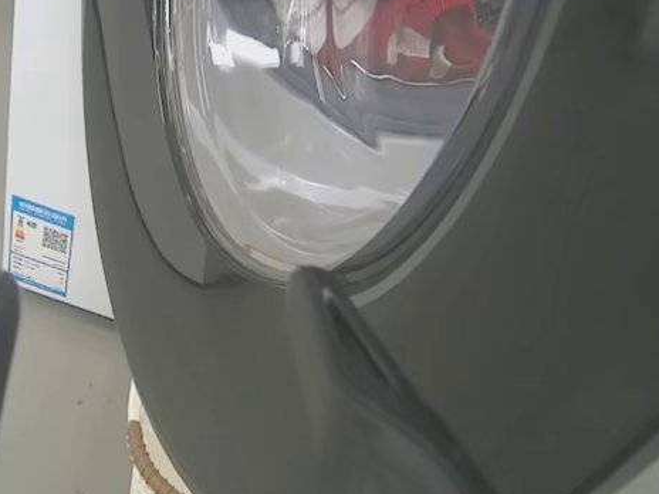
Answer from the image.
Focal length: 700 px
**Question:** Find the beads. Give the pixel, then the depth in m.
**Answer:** I can't spot any beads.

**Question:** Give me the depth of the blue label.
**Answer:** 0.640 metres.

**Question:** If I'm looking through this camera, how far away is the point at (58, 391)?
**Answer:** 0.625 metres.

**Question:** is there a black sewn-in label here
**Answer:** No.

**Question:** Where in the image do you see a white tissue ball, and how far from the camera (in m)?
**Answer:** There isn't a white tissue ball in this view.

